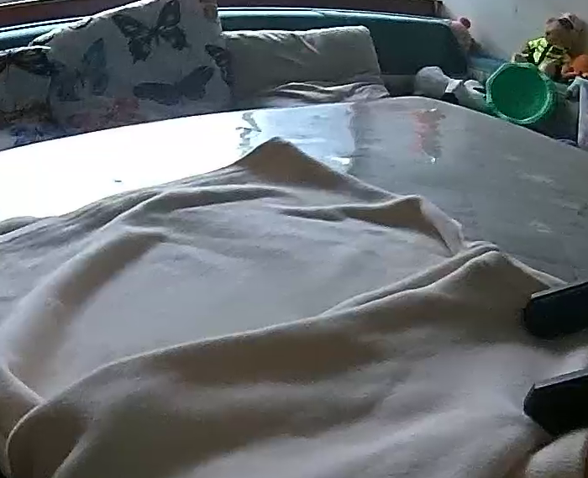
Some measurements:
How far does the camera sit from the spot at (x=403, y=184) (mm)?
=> 457 mm from the camera.
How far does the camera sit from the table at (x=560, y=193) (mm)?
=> 486 mm from the camera.
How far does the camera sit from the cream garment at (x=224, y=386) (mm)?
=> 184 mm from the camera.
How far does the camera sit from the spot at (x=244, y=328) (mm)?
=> 262 mm from the camera.
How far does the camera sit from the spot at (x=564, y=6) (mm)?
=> 2263 mm from the camera.
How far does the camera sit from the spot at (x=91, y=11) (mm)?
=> 2164 mm from the camera.
